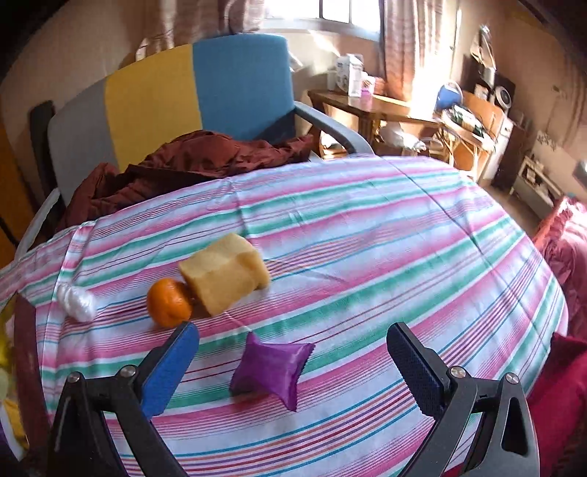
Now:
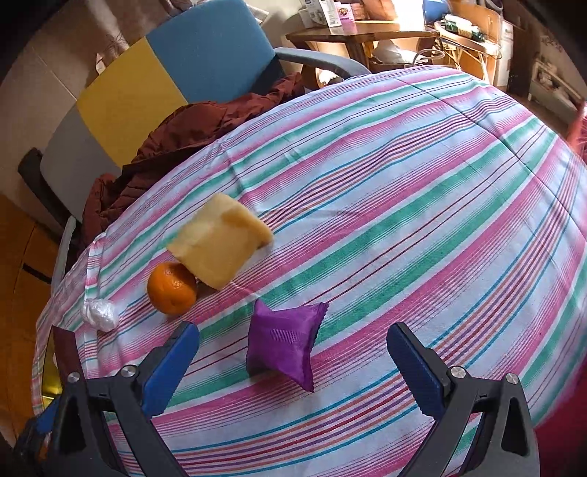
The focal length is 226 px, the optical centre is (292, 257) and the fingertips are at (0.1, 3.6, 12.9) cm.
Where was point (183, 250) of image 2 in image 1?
[199, 273]
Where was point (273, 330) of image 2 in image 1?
[267, 356]
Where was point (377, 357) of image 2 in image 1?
[344, 392]
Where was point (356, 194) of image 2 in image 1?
[343, 264]
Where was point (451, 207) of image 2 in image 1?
[416, 287]
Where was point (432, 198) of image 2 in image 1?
[403, 279]
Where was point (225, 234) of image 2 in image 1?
[235, 269]
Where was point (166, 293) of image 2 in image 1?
[167, 305]
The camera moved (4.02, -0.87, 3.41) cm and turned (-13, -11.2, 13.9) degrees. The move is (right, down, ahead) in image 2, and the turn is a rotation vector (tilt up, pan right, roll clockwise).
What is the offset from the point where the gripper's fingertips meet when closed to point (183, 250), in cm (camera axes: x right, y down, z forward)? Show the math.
Match in image 1: (199, 273)
Lens distortion: small
Corrected for the turn = (199, 273) rotated by (13, 11.2, -13.9) degrees = (247, 238)
Disparity in x = 247 − 183 = 64 px
Pixels from centre = 247 − 292 = -45 px
Depth = (focal length × move right − pixels from centre × move ahead) / disparity = (226 × 4.02 − (-45) × 3.41) / 64 = (908.52 − (-153.45)) / 64 = 1061.97 / 64 = 16.6 cm
Right of the camera ≈ -8.7 cm
Down from the camera ≈ -0.5 cm
From the fingertips = (right, down, depth) − fingertips = (-8.7, -0.5, 16.6) − (0.1, 3.6, 12.9) = (-8.8, -4.1, 3.7) cm
Between the fingers? no
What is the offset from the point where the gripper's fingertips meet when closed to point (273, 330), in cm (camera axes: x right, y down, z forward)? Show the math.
Match in image 1: (267, 356)
Lens distortion: small
Corrected for the turn = (267, 356) rotated by (13, 11.2, -13.9) degrees = (328, 298)
Disparity in x = 328 − 273 = 55 px
Pixels from centre = 328 − 292 = 36 px
Depth = (focal length × move right − pixels from centre × move ahead) / disparity = (226 × 4.02 − 36 × 3.41) / 55 = (908.52 − 122.76) / 55 = 785.76 / 55 = 14.3 cm
Right of the camera ≈ -1.2 cm
Down from the camera ≈ 4.8 cm
From the fingertips = (right, down, depth) − fingertips = (-1.2, 4.8, 14.3) − (0.1, 3.6, 12.9) = (-1.3, 1.2, 1.4) cm
Between the fingers? maybe
